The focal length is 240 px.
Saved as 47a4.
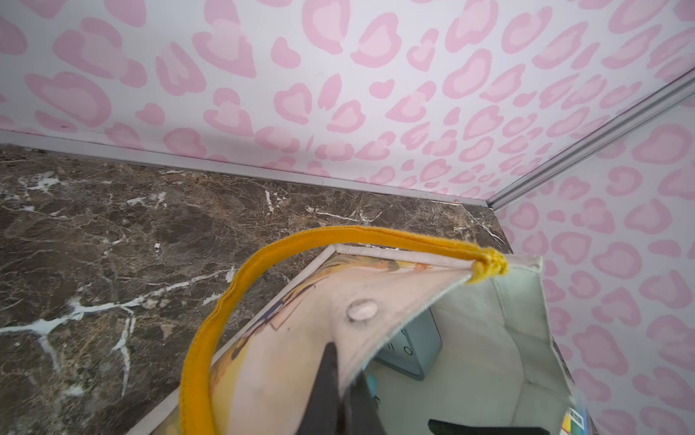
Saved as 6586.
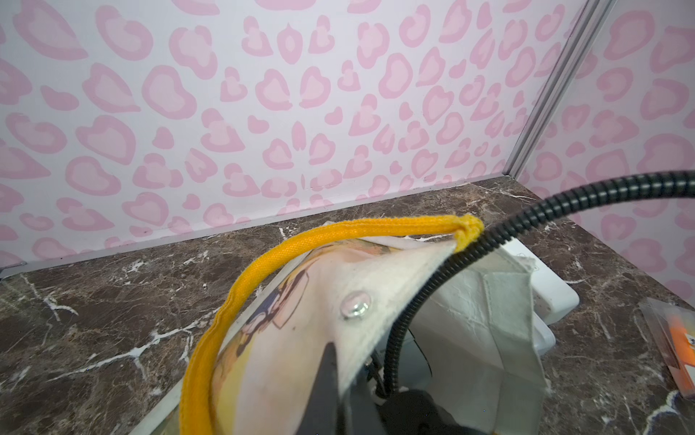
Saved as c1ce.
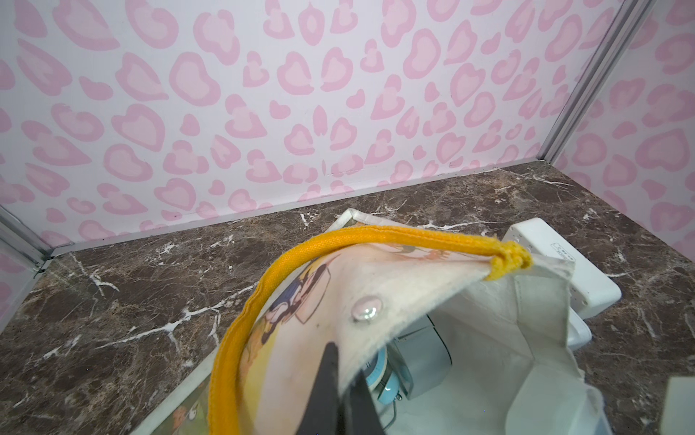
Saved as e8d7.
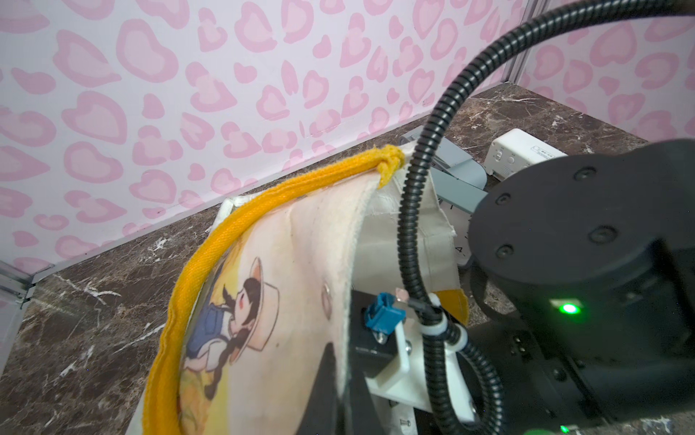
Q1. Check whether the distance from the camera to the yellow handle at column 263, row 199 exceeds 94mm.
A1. Yes.

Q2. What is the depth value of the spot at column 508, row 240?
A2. The spot at column 508, row 240 lies at roughly 96mm from the camera.

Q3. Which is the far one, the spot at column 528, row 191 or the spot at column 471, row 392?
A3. Seen from the camera, of the spot at column 528, row 191 and the spot at column 471, row 392 the further one is the spot at column 471, row 392.

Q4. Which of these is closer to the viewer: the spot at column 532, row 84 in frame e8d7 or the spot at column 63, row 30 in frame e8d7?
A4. Between the spot at column 532, row 84 in frame e8d7 and the spot at column 63, row 30 in frame e8d7, the one more in the foreground is the spot at column 63, row 30 in frame e8d7.

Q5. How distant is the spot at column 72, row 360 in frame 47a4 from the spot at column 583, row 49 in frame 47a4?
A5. The distance of the spot at column 583, row 49 in frame 47a4 from the spot at column 72, row 360 in frame 47a4 is about 743mm.

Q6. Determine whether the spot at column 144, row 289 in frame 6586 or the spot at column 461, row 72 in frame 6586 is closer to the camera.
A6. Of the spot at column 144, row 289 in frame 6586 and the spot at column 461, row 72 in frame 6586, the one in front from the camera's view is the spot at column 144, row 289 in frame 6586.

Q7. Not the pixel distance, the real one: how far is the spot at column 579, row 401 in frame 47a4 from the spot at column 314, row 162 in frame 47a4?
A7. From the spot at column 579, row 401 in frame 47a4 to the spot at column 314, row 162 in frame 47a4 it is 687mm.

